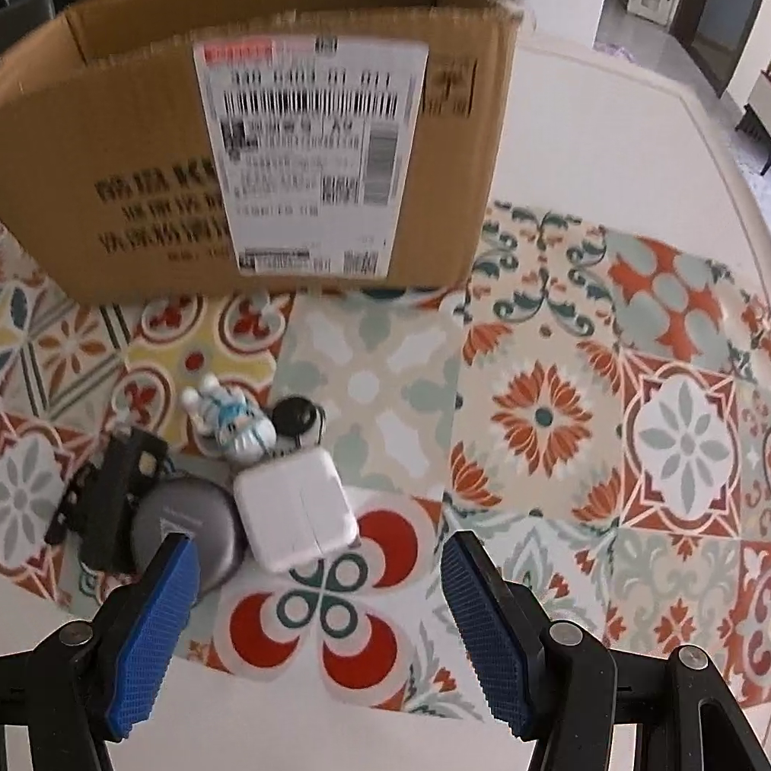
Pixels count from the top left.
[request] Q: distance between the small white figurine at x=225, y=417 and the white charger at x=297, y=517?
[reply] 5.6 cm
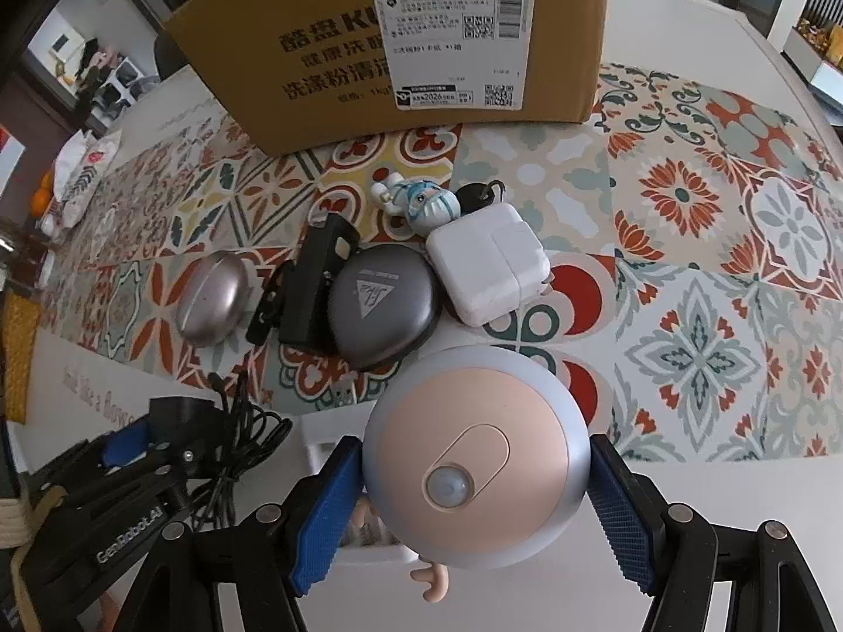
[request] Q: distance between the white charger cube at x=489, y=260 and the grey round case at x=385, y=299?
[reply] 4.7 cm
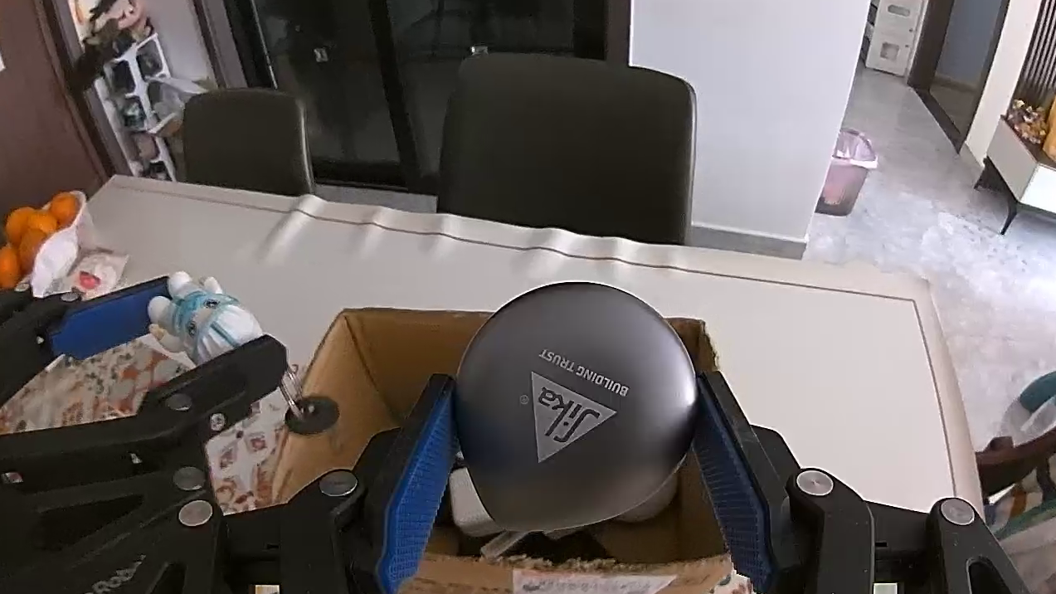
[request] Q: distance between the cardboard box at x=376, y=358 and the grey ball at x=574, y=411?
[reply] 27.2 cm
